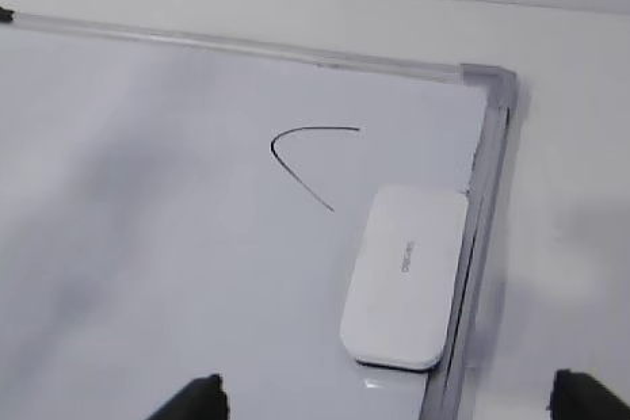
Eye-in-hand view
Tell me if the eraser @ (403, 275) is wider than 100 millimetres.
No

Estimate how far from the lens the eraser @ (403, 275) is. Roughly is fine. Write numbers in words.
Three hundred eighty-six millimetres

